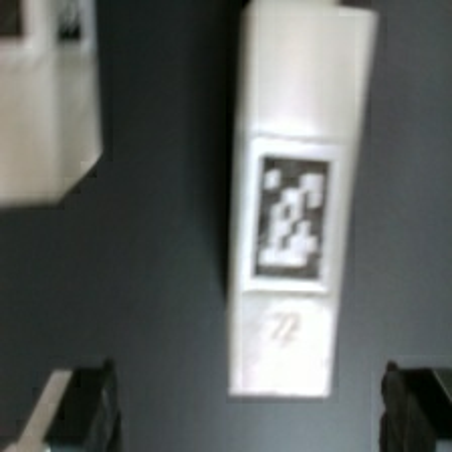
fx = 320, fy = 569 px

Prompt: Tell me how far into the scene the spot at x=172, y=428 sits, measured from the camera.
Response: 13.1 cm.

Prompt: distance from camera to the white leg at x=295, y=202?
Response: 9.4 cm.

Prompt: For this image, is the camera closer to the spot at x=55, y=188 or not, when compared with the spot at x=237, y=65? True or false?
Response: True.

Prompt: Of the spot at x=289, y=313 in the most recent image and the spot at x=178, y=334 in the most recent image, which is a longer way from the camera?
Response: The spot at x=178, y=334 in the most recent image.

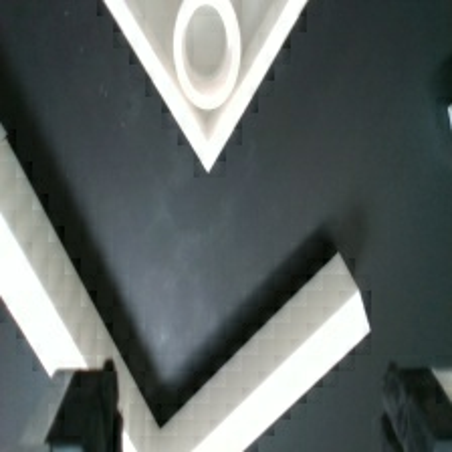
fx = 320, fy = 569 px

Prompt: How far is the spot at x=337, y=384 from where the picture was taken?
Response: 24.5 cm.

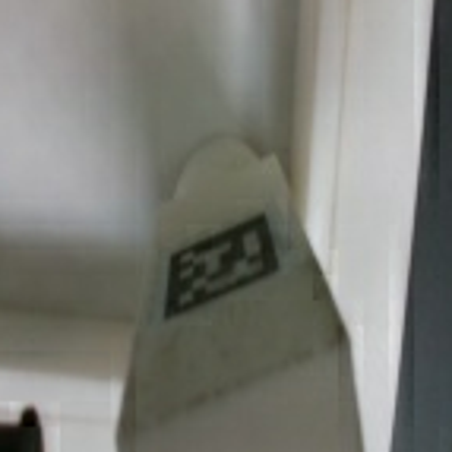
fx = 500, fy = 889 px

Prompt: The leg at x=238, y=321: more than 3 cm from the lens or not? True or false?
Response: True.

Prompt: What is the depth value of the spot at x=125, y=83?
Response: 14.6 cm.

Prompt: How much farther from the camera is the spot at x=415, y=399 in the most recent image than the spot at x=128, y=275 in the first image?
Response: 4.9 cm.

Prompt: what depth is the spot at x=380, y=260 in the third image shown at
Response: 13.1 cm.

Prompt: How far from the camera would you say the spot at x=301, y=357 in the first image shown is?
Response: 10.2 cm.

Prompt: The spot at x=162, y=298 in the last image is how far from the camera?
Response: 8.7 cm.

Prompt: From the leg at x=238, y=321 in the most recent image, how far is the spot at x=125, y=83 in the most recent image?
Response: 8.4 cm.

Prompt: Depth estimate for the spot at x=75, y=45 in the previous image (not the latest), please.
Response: 17.3 cm.

